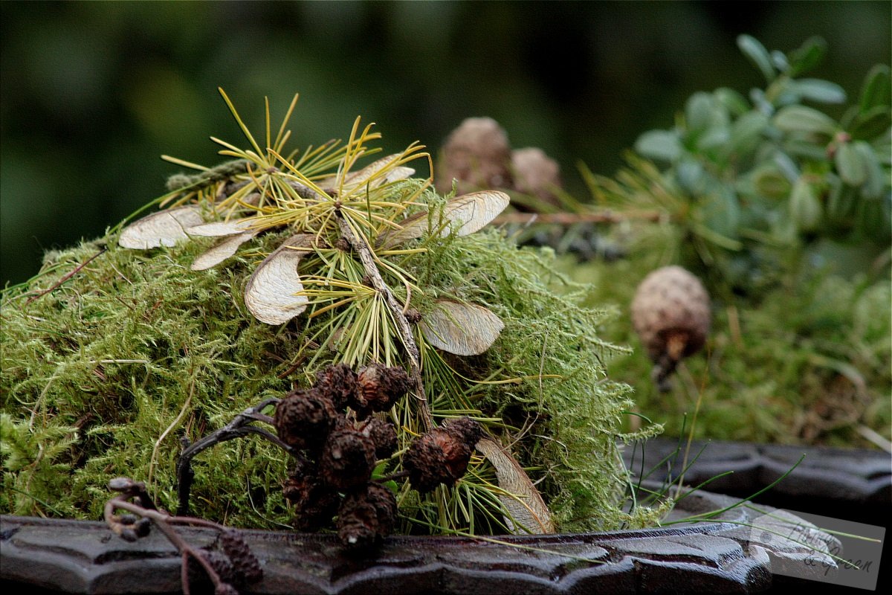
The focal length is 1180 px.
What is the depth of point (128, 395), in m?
0.33
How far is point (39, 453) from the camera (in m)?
0.31
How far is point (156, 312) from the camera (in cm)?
34.1
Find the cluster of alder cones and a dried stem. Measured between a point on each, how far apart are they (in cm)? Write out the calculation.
Cluster of alder cones: pixel (360, 450), depth: about 27.8 cm
Dried stem: pixel (394, 312), depth: about 33.1 cm
Offset across the image: about 3.2 cm
Depth offset = 33.1 - 27.8 = 5.3 cm
Distance = sqrt(offset across the image^2 + depth offset^2) = sqrt(3.2^2 + 5.3^2) = 6.2 cm
